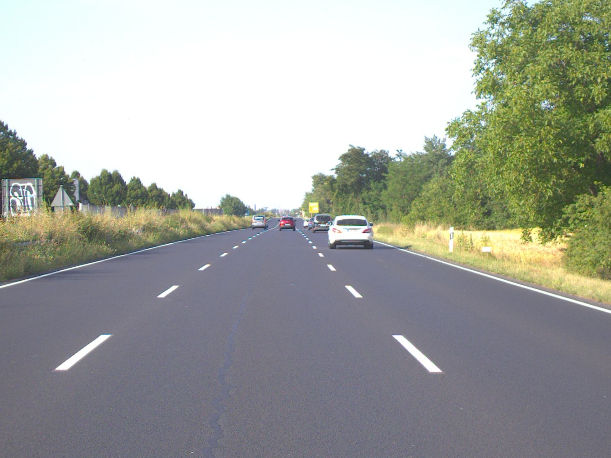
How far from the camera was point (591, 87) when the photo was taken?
4168 centimetres

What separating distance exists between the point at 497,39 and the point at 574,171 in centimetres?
673

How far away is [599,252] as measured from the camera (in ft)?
114

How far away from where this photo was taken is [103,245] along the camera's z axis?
4753 centimetres

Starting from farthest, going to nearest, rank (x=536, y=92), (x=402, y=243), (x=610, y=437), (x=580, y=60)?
(x=402, y=243), (x=580, y=60), (x=536, y=92), (x=610, y=437)

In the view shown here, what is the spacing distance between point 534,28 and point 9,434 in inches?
1383

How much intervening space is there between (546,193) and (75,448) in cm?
3309

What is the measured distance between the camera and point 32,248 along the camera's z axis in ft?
125

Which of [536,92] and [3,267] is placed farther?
[536,92]

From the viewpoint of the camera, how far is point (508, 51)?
139 ft

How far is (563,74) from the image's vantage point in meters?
41.6

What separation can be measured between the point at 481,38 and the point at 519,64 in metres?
1.63

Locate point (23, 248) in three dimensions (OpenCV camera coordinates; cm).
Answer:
(-697, 47, 3454)

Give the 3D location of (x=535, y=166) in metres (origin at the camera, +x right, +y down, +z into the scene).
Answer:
(6.67, -1.81, 40.84)

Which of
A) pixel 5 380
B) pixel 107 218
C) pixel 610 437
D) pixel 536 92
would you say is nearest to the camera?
pixel 610 437

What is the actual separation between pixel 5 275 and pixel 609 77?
19.6 metres

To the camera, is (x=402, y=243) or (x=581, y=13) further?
(x=402, y=243)

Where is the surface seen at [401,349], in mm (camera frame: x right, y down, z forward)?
(1046, 1302, 15341)

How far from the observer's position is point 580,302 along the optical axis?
23.4 meters

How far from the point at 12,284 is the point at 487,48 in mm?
20485

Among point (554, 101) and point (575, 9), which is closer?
point (554, 101)

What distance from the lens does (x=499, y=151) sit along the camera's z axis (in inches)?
1607

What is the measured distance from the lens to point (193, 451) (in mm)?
8776
